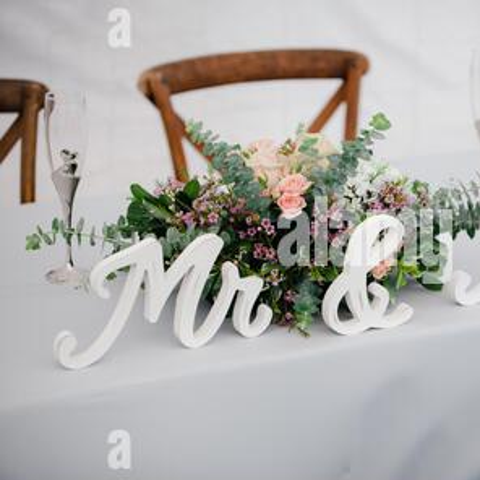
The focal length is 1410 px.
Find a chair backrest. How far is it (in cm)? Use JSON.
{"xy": [253, 72], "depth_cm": 267.4}
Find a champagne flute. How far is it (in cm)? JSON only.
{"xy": [65, 167], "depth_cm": 170.7}
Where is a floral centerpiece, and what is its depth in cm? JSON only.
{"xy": [304, 216], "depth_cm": 155.9}
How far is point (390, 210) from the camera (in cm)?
160.5
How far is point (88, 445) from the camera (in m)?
1.485
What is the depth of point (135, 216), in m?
1.626
